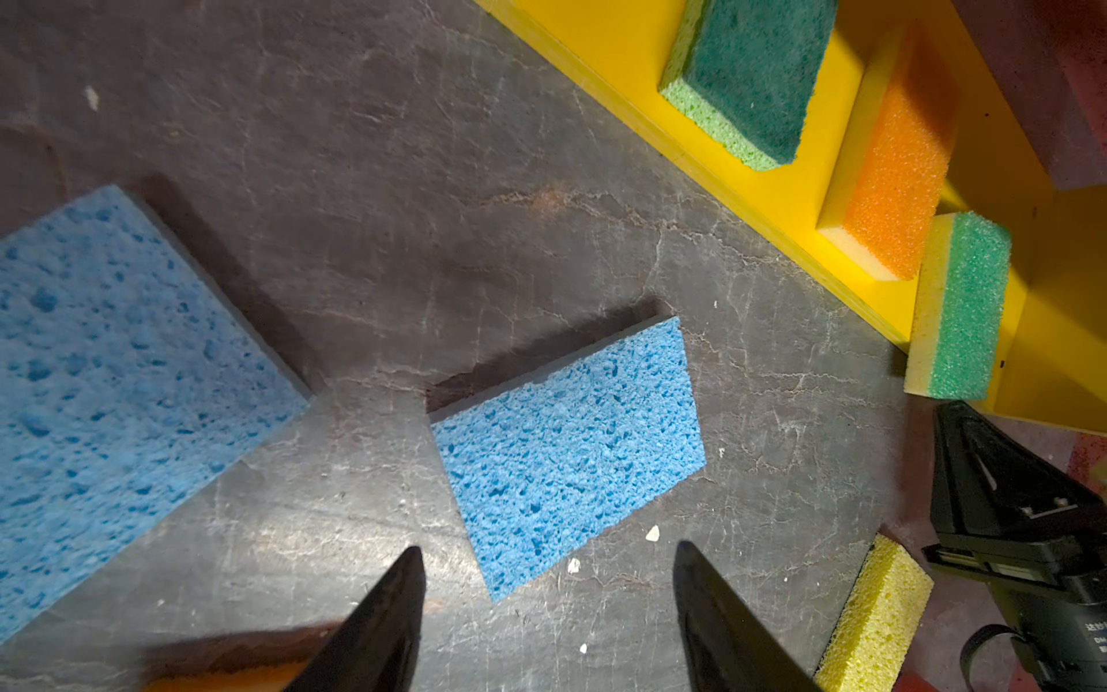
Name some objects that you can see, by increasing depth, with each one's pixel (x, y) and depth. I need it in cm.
blue sponge: [538, 465]; 16.1 cm
green sponge: [745, 71]; 16.7 cm
orange sponge: [882, 199]; 21.5 cm
green sponge: [963, 275]; 26.0 cm
yellow sponge: [866, 651]; 28.1 cm

